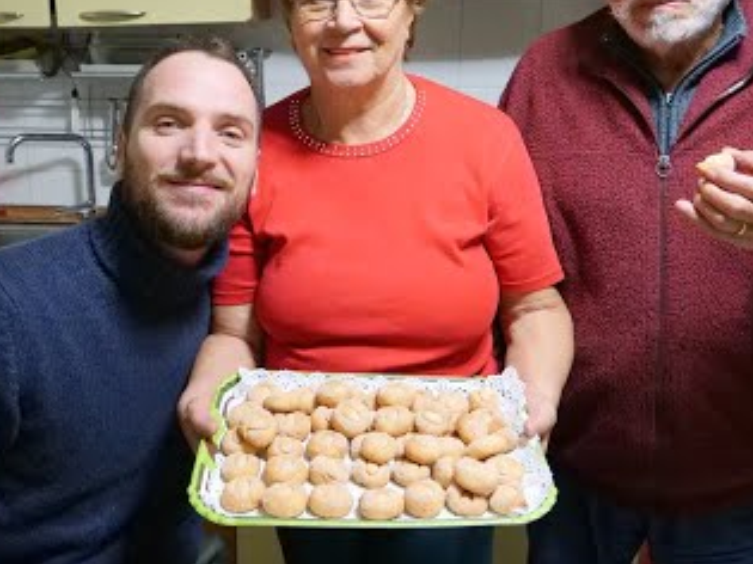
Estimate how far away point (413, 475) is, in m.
1.081
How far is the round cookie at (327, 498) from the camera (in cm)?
101.0
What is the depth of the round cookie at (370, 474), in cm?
107.2
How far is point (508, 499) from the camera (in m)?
0.989
